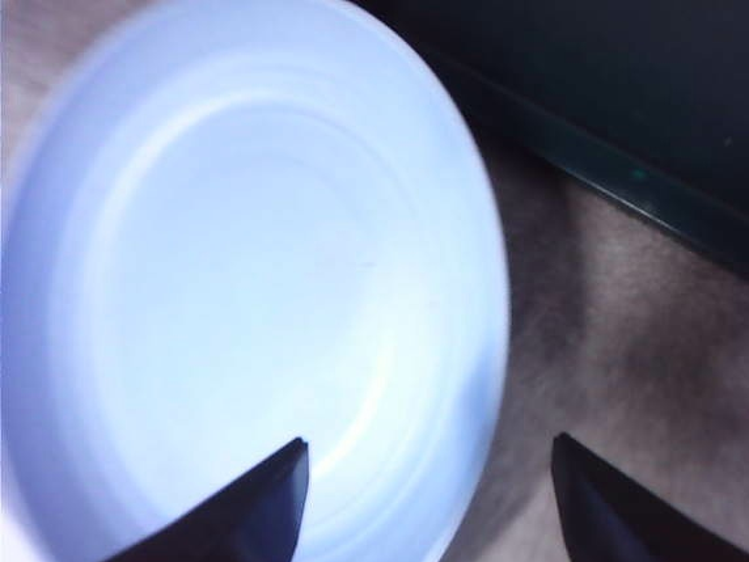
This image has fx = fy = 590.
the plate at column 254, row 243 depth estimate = 19.4cm.
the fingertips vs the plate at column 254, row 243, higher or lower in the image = Lower.
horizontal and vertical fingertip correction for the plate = Left: 5.8cm, up: 2.3cm.
